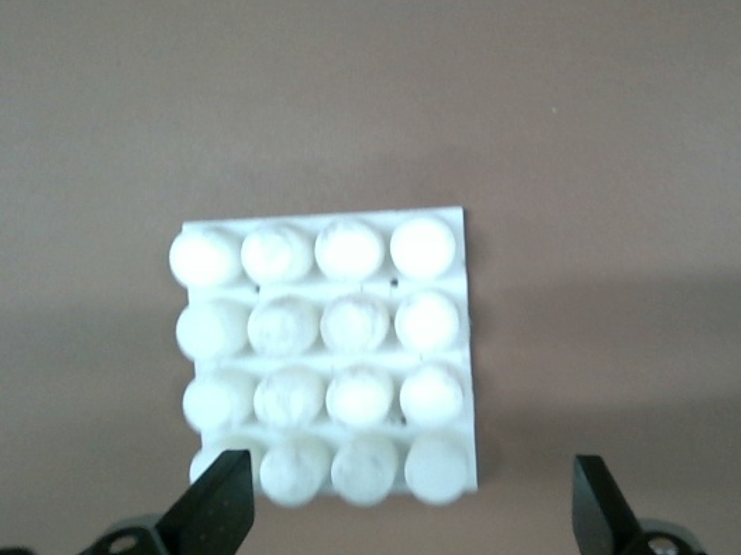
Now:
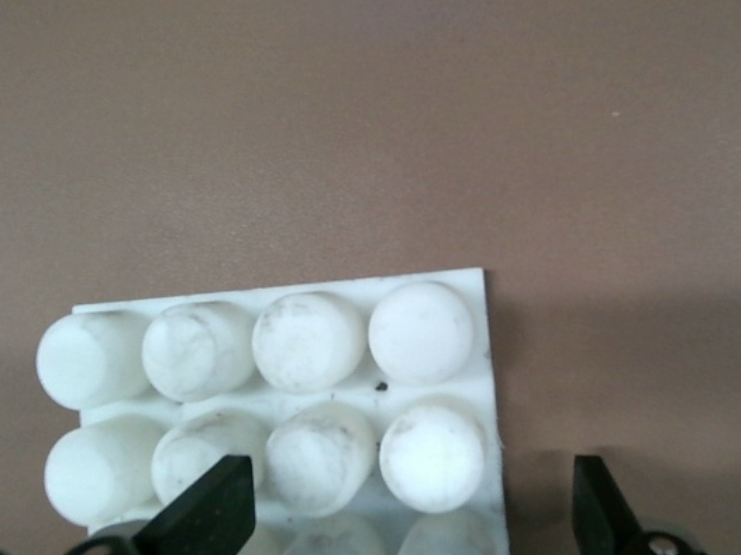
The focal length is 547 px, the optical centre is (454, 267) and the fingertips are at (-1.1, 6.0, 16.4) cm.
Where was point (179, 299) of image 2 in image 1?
[258, 220]
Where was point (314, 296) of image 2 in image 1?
[354, 221]
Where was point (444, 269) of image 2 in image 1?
[437, 207]
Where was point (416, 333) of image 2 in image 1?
[419, 247]
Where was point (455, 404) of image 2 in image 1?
[442, 292]
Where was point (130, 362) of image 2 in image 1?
[232, 261]
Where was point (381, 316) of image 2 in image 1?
[398, 236]
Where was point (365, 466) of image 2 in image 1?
[385, 330]
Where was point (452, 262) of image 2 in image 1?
[443, 202]
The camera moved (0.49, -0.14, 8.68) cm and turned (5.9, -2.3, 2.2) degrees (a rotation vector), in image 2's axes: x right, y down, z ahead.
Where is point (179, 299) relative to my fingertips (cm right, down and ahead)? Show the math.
Match in image 1: (258, 220)
Lens distortion: small
With the camera's turn undone = (258, 220) rotated by (-5.9, 2.3, -2.2) degrees = (282, 284)
Parallax in x = 282 - 179 = 103 px
Pixels from centre = 282 - 454 = -172 px
Depth = (focal length * move right - pixels from centre * move ahead) / parallax = (547 * 0.49 - (-172) * 8.68) / 103 = (268.03 - (-1492.96)) / 103 = 1760.99 / 103 = 17.1 cm
Right of the camera = (x - centre x) * depth / focal length = (179 - 454) * 17.1 / 547 = -8.6 cm
Down from the camera = (y - centre y) * depth / focal length = (299 - 267) * 17.1 / 547 = 1.0 cm
From the fingertips = (right, down, depth) - fingertips = (-8.6, 1.0, 17.1) - (-1.1, 6.0, 16.4) = (-7.5, -5.0, 0.7) cm
Between the fingers? no
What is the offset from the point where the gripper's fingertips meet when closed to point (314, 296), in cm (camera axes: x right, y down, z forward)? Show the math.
Match in image 1: (354, 221)
Lens distortion: small
With the camera's turn undone = (354, 221) rotated by (-5.9, 2.3, -2.2) degrees = (376, 281)
Parallax in x = 376 - 314 = 62 px
Pixels from centre = 376 - 454 = -78 px
Depth = (focal length * move right - pixels from centre * move ahead) / parallax = (547 * 0.49 - (-78) * 8.68) / 62 = (268.03 - (-677.04)) / 62 = 945.07 / 62 = 15.2 cm
Right of the camera = (x - centre x) * depth / focal length = (314 - 454) * 15.2 / 547 = -3.9 cm
Down from the camera = (y - centre y) * depth / focal length = (296 - 267) * 15.2 / 547 = 0.8 cm
From the fingertips = (right, down, depth) - fingertips = (-3.9, 0.8, 15.2) - (-1.1, 6.0, 16.4) = (-2.8, -5.2, -1.2) cm
Between the fingers? no
